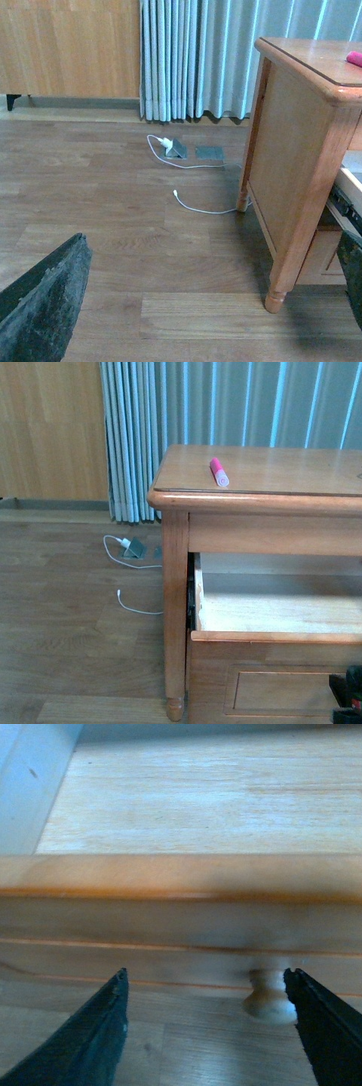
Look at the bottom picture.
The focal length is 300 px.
Aligning the TCP with the round knob located at (269,999) requires a shift to the right.
In the camera picture, the vertical way to aim at the round knob located at (269,999) is down.
